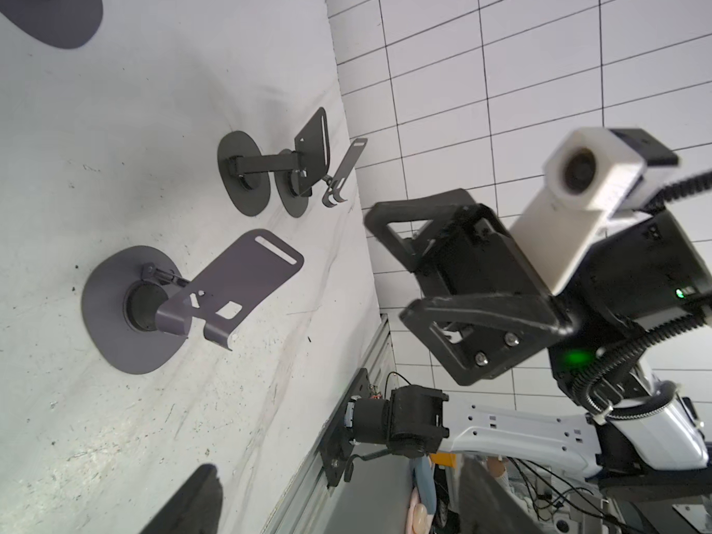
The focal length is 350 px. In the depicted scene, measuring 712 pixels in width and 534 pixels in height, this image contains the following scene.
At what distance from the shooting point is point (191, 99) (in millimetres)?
315

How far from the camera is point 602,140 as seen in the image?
6.98 inches

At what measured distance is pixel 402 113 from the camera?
0.703 meters

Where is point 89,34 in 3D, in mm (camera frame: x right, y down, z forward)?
(-185, -150, 230)

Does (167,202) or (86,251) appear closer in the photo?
(86,251)

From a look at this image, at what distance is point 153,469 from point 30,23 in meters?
0.281

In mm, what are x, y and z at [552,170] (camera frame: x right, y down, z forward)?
(102, -47, 195)

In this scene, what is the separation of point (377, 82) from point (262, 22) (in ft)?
0.988

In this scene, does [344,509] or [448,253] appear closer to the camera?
[448,253]

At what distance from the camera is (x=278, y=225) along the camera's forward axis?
0.433 m

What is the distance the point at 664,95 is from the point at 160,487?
2.666 feet

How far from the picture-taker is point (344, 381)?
1.875 feet

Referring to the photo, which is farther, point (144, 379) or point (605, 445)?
point (605, 445)

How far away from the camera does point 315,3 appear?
628mm

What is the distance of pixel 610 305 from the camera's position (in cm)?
24.6

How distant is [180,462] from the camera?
25.9cm

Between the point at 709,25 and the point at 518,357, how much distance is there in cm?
66.7

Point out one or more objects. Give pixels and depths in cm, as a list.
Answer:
- black stand [250,195]: 38.2 cm
